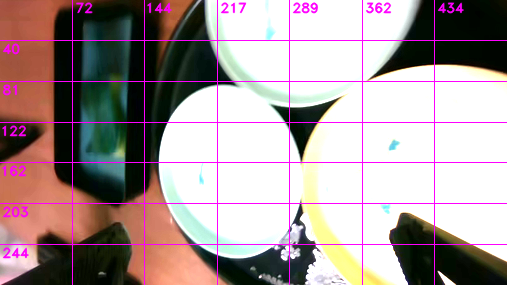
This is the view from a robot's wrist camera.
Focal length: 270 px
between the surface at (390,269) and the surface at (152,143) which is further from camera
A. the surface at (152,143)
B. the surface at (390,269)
A. the surface at (152,143)
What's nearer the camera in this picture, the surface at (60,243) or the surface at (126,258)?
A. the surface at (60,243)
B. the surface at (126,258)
B. the surface at (126,258)
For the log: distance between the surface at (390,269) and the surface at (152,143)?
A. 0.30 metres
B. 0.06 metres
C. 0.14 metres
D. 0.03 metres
A. 0.30 metres
